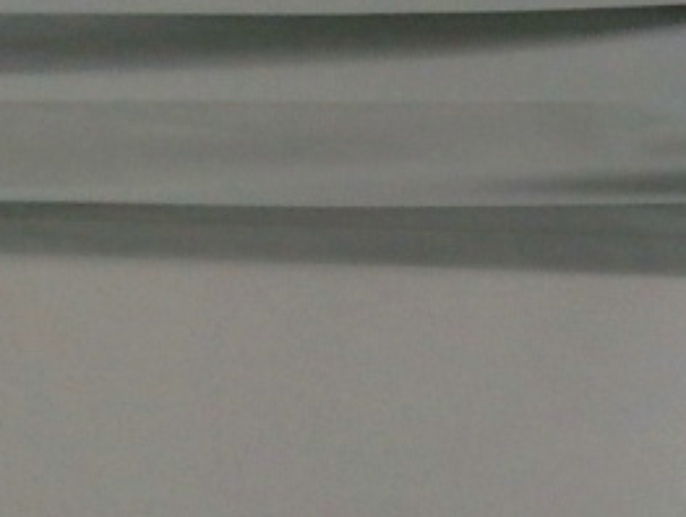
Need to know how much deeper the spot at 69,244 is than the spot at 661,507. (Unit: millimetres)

122 millimeters

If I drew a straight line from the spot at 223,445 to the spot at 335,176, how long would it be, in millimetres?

233 millimeters

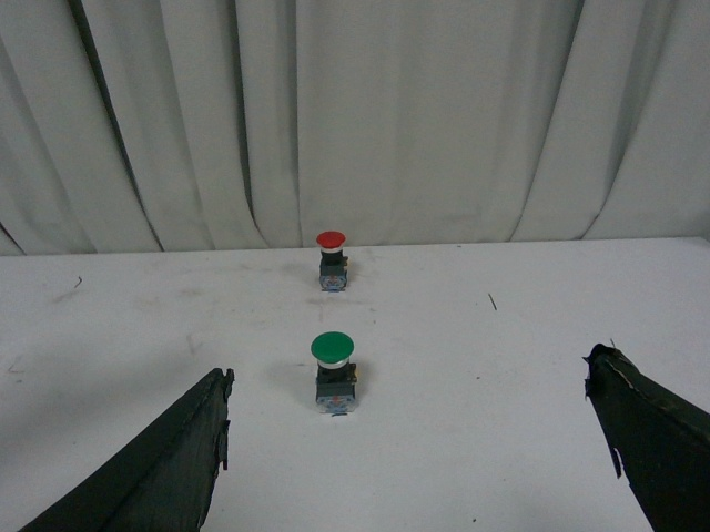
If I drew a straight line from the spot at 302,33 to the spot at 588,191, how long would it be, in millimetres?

448 millimeters

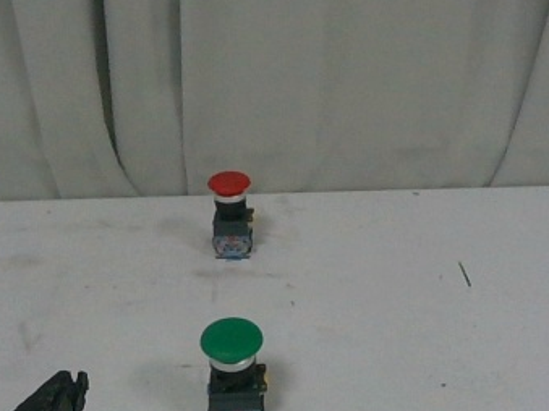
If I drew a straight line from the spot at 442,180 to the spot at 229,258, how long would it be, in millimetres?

257 millimeters

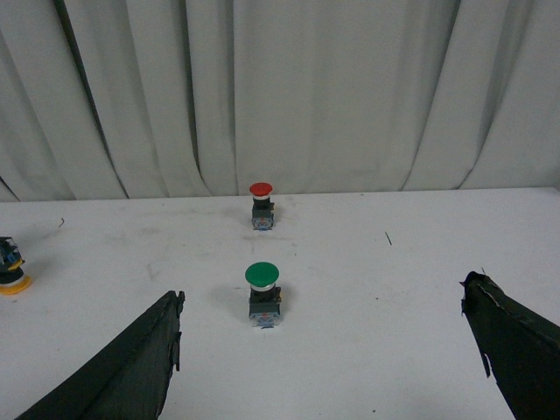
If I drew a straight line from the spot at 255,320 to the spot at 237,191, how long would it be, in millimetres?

344 millimeters

